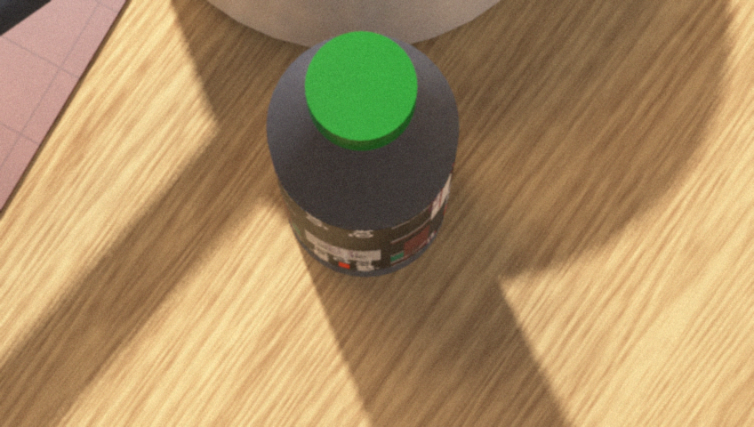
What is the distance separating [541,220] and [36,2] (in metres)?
0.194

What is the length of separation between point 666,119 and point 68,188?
0.211 m

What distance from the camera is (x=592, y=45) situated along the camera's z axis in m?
0.672

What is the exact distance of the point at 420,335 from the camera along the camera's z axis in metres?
0.654

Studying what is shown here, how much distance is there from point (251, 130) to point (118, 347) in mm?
88

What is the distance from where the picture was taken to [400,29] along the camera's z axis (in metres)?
0.646

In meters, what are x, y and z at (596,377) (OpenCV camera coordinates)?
(0.075, 0.056, 0.651)

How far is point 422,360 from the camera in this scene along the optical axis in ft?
2.140

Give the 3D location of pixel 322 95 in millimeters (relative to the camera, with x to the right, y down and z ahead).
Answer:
(-15, -31, 506)

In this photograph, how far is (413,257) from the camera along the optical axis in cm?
64.9

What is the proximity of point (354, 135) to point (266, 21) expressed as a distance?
0.156 meters

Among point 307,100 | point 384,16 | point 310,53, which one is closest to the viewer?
point 307,100

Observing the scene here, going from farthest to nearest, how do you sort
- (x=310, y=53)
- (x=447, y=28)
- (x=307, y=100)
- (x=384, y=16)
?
(x=447, y=28)
(x=384, y=16)
(x=310, y=53)
(x=307, y=100)

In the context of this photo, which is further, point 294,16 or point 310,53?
point 294,16

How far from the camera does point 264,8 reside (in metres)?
0.632

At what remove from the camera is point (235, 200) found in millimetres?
662

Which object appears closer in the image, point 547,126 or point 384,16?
point 384,16

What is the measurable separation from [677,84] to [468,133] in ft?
0.250

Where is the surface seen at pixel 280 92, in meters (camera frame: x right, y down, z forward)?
(-0.028, -0.035, 0.550)

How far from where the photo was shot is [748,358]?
65.2 centimetres

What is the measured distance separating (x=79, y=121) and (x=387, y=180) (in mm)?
172

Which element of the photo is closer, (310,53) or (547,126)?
(310,53)

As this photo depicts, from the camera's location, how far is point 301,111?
1.743 ft
